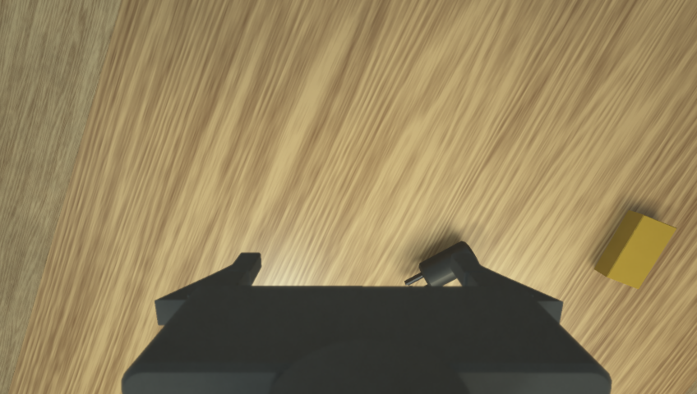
Please tell me the depth of the block @ <634, 249> as seen from the camera.
[a] 11 in [b] 20 in [c] 6 in
a

Of the charger @ <440, 266> and point <609, 364>, which sits deeper in the scene?
[a] the charger @ <440, 266> [b] point <609, 364>
b

Is point <625, 288> less than 7.3 in from the camera?
[a] No [b] Yes
a

If I'm looking through this camera, how far away is point <565, 106>?
[a] 11 in [b] 7 in
a

